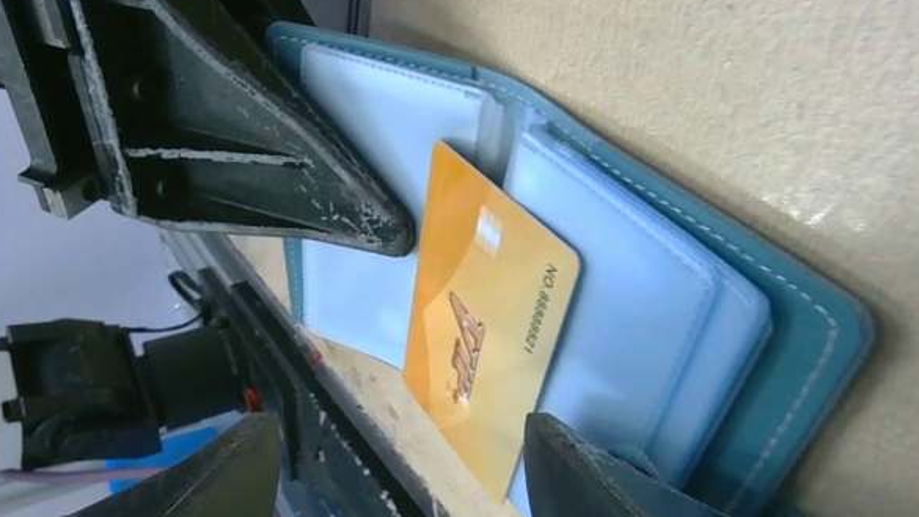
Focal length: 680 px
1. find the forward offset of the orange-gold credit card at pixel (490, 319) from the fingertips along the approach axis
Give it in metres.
About 0.030 m
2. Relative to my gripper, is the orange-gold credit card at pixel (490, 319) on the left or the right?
Right
